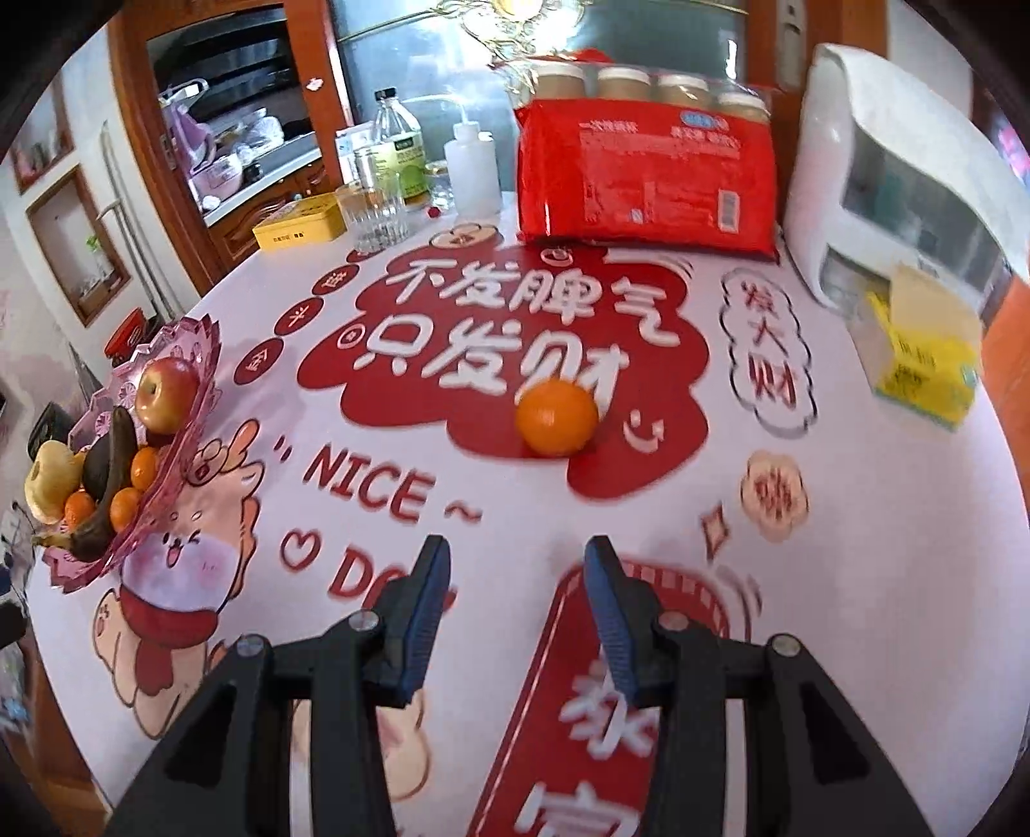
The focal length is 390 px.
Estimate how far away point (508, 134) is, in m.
0.45
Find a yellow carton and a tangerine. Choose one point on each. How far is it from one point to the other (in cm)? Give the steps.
Yellow carton: at (309, 219), depth: about 44.0 cm
Tangerine: at (555, 414), depth: about 20.7 cm
Difference in the image plane: about 44.1 cm
Depth difference = 44.0 - 20.7 = 23.3 cm
Distance = sqrt(difference in the image plane^2 + depth difference^2) = sqrt(44.1^2 + 23.3^2) = 49.9 cm
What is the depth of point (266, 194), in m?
1.03
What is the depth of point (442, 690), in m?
0.16
